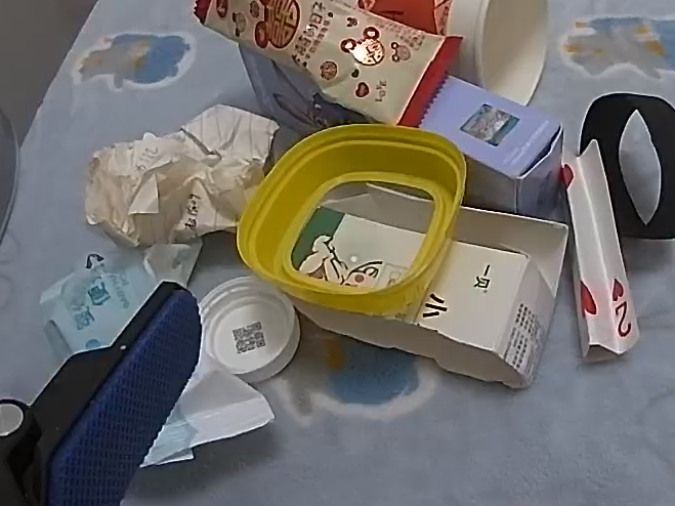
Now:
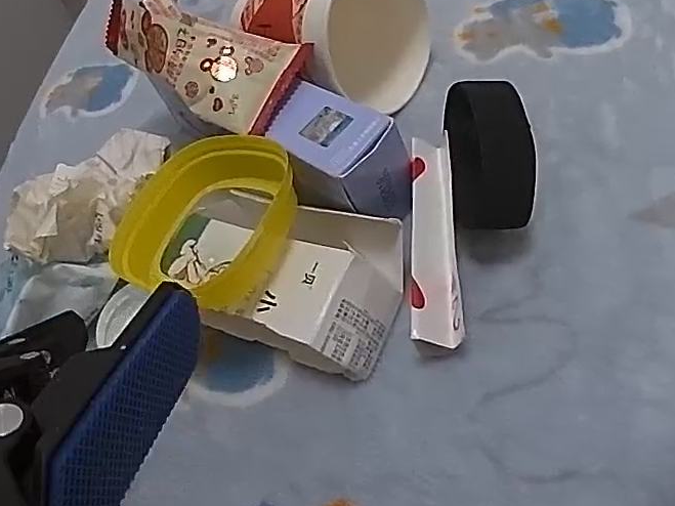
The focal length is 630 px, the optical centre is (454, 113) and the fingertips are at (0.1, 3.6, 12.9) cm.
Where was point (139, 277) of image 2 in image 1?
[267, 269]
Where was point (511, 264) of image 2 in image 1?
[657, 273]
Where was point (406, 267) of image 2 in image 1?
[568, 273]
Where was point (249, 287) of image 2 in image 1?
[415, 290]
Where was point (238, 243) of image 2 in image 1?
[398, 243]
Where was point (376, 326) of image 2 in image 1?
[541, 331]
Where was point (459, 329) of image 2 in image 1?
[628, 334]
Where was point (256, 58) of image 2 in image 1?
[402, 45]
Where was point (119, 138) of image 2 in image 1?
[214, 115]
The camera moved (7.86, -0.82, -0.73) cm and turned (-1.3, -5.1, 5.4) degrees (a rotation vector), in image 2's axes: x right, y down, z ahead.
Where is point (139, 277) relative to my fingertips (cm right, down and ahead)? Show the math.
In image 1: (267, 269)
Lens distortion: too large to triangulate
Depth: about 20.3 cm
Right of the camera: about -11.4 cm
Down from the camera: about 5.9 cm
From the fingertips = (right, down, depth) - fingertips = (-11.4, 5.9, 20.3) - (0.1, 3.6, 12.9) = (-11.5, 2.3, 7.4) cm
Is that point where the fingertips would close? no
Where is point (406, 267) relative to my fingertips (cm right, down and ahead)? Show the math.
In image 1: (568, 273)
Lens distortion: small
Without the rotation = (568, 273) rotated by (1.3, 5.1, -5.4) degrees = (640, 247)
Shift in x = 640 - 406 = 234 px
Pixels from centre = 640 - 454 = 186 px
Depth = (focal length * move right - pixels from centre * move ahead) / shift = (630 * 7.86 - 186 * (-0.73)) / 234 = (4951.8 - (-135.78)) / 234 = 5087.58 / 234 = 21.7 cm
Right of the camera: about -1.7 cm
Down from the camera: about 5.5 cm
From the fingertips = (right, down, depth) - fingertips = (-1.7, 5.5, 21.7) - (0.1, 3.6, 12.9) = (-1.8, 1.9, 8.8) cm
Is that point where the fingertips would close? no
